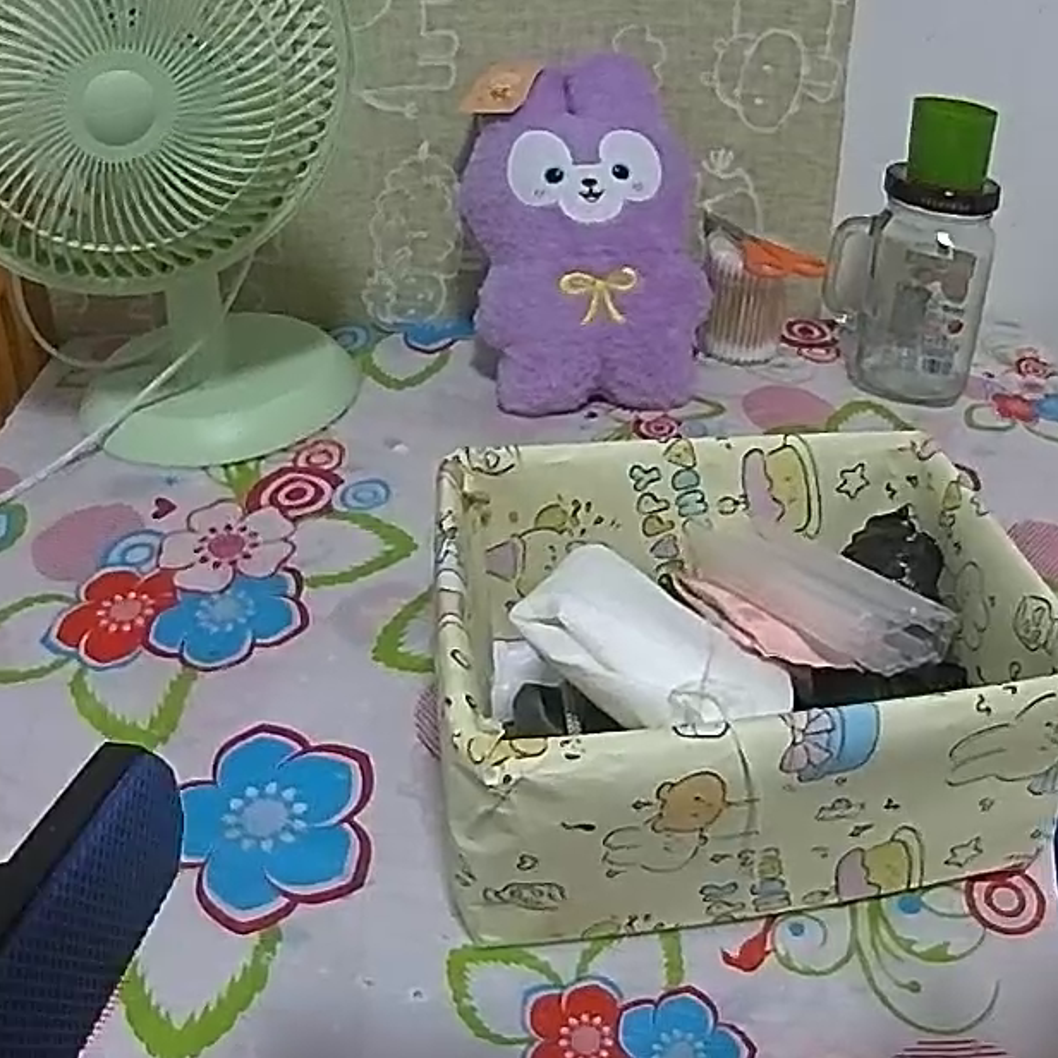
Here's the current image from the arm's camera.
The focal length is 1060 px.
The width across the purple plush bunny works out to 12 cm.
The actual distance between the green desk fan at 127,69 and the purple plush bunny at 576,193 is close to 27 cm.
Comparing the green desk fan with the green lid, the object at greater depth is the green lid.
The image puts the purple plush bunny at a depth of 59 cm.
